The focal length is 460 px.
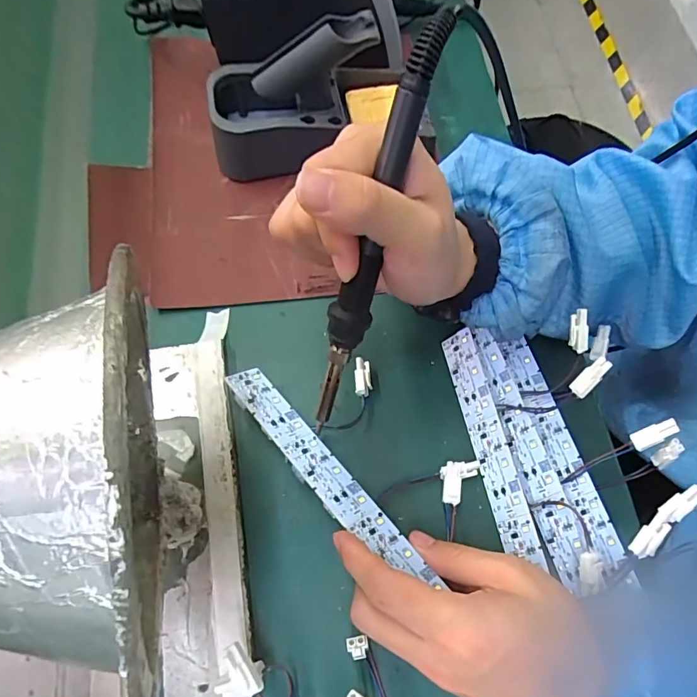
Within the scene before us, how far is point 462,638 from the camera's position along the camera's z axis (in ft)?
0.583

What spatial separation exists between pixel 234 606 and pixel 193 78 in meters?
0.421

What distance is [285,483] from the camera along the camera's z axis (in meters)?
0.292

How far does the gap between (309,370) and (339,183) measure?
0.152 meters

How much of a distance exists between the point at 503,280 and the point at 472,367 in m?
0.060

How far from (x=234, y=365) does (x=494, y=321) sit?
0.581ft

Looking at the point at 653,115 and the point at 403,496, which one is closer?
the point at 403,496

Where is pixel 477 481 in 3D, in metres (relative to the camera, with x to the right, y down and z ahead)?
(0.083, 0.087, 0.280)

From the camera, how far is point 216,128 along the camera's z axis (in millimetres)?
376

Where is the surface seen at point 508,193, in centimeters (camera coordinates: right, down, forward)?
(9.1, -8.5, 26.5)

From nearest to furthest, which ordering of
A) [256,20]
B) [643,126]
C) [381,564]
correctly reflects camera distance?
[381,564] < [256,20] < [643,126]

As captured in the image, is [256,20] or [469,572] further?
[256,20]

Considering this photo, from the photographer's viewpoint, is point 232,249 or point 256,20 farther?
point 256,20

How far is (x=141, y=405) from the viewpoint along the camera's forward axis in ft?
0.870

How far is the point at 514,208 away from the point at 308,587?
249 millimetres

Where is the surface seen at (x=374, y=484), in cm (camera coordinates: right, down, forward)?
(1.8, 9.1, 29.5)

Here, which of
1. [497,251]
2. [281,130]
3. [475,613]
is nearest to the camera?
[475,613]

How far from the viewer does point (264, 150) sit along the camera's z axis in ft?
1.260

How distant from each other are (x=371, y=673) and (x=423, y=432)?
14.8 centimetres

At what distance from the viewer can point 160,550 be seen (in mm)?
249

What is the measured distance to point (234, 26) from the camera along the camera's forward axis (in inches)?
17.17

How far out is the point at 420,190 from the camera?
0.217 meters

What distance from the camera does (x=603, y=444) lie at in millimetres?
378
